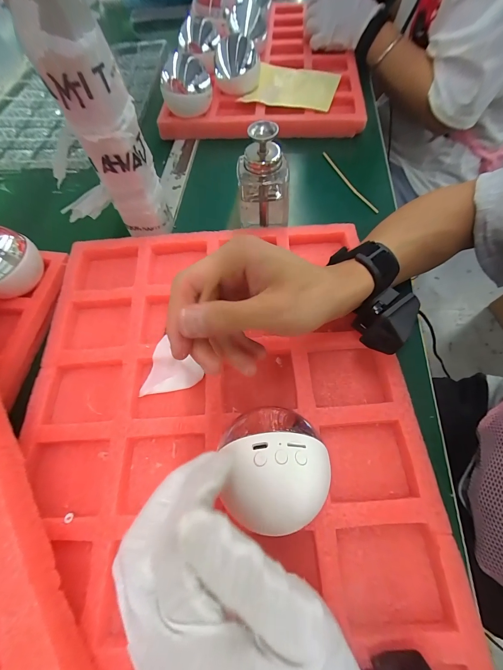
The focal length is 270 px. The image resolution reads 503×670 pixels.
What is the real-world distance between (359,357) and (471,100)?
0.504m

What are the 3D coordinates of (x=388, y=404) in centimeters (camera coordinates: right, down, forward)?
(11.4, 5.8, 22.7)

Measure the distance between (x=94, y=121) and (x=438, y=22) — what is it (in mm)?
568

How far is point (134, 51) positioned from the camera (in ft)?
2.014

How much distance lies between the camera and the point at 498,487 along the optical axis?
0.319 meters

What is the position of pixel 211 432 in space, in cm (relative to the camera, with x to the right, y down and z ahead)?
(-3.3, 8.1, 22.4)

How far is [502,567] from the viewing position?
0.969ft

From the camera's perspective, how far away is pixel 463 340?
3.490 ft

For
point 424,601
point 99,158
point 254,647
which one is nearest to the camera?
point 254,647

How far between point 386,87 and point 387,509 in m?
0.717

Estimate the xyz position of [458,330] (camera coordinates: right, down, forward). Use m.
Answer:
(0.842, -0.020, 1.109)

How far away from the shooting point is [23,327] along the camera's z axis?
0.294 m

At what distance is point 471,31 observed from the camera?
0.396 metres

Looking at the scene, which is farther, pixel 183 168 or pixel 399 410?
pixel 183 168

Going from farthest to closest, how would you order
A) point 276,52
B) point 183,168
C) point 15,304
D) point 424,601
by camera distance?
point 276,52 > point 183,168 > point 15,304 > point 424,601

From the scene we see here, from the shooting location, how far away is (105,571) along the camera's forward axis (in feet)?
0.609

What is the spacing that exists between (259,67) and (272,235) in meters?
0.377

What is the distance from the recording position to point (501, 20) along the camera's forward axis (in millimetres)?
374

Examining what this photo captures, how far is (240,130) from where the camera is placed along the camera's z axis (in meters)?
0.453

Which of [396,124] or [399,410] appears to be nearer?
[399,410]

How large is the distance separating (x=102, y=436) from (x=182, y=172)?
15.15 inches

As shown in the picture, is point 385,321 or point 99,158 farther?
point 99,158

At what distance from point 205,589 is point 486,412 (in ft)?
1.396
